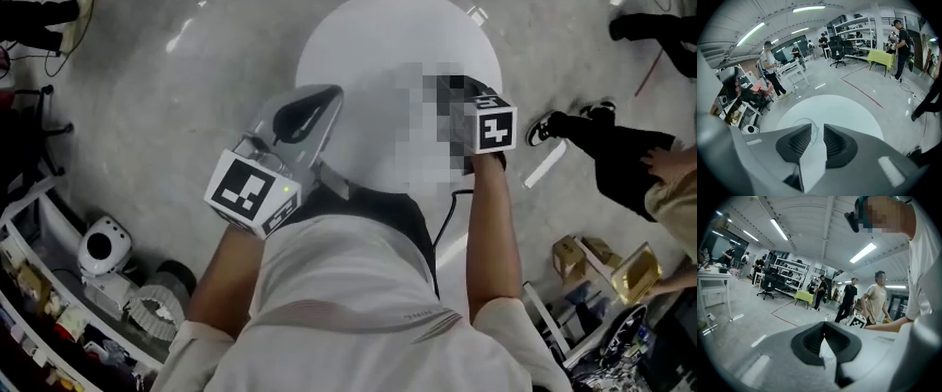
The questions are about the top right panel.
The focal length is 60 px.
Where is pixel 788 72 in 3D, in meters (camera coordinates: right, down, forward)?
(-0.850, -0.691, 1.507)

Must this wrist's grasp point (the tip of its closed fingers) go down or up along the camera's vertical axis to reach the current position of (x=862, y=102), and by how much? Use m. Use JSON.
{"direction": "down", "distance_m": 0.066}

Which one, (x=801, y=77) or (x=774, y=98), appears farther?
(x=801, y=77)

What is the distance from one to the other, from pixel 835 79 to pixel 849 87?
49.7 cm

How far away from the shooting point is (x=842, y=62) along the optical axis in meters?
2.219

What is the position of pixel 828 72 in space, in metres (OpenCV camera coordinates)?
(0.355, -0.851, 2.000)

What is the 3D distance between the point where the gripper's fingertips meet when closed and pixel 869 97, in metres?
1.274

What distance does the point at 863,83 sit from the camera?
118.2 centimetres

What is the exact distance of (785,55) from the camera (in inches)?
171.90

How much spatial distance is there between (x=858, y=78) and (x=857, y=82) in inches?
8.65

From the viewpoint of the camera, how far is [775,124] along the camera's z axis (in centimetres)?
112.1

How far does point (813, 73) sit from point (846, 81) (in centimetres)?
138.0

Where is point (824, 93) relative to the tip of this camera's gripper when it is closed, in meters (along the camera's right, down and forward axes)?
(0.145, -0.107, 1.225)

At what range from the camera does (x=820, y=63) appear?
3.060 metres

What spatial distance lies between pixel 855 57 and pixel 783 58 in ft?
19.010

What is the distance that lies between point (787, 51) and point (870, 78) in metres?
6.365

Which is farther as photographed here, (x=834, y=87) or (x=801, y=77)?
(x=801, y=77)

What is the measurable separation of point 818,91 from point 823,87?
179mm

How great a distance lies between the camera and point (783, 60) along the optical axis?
3.349m

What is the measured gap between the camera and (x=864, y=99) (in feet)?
2.995

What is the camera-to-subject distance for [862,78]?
1.283 meters

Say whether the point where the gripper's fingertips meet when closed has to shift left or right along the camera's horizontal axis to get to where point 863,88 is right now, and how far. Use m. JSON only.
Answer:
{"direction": "right", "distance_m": 1.011}

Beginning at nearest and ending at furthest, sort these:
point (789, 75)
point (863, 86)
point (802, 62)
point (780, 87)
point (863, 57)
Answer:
point (863, 86)
point (789, 75)
point (780, 87)
point (863, 57)
point (802, 62)

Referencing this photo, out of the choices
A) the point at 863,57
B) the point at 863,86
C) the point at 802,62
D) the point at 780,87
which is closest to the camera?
the point at 863,86

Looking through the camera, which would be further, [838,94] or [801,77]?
[801,77]

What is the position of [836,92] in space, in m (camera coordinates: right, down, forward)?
(0.393, -0.068, 1.242)

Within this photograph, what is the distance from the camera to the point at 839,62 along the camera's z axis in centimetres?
234.0
